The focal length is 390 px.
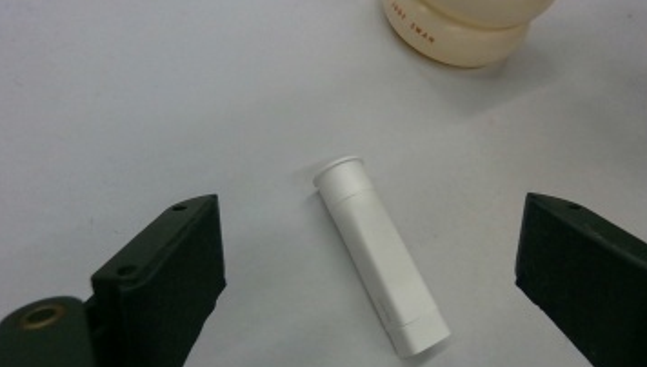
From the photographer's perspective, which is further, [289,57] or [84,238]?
[289,57]

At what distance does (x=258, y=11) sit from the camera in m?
0.26

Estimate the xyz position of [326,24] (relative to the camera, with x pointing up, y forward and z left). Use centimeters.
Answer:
(10.5, 26.1, -0.2)

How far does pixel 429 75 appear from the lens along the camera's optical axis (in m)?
0.26

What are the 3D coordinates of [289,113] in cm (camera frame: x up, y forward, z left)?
(3.9, 22.1, 1.8)

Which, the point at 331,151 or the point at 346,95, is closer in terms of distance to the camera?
the point at 331,151

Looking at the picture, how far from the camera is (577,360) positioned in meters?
0.18

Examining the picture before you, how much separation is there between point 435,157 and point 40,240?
0.637ft

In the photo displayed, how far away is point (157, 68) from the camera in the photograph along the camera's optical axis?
0.22 meters

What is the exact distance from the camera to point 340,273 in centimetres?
18.2

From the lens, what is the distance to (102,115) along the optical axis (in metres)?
0.20

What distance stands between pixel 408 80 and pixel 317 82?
5.9 cm

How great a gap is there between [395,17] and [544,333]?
0.20 m

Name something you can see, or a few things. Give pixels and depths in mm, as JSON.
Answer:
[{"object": "cream holder", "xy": [462, 26], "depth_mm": 229}]

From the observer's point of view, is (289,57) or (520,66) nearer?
(289,57)

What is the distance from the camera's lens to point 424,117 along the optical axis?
0.24m

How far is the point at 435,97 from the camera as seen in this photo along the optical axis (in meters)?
0.25

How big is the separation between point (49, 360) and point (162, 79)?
0.19 metres
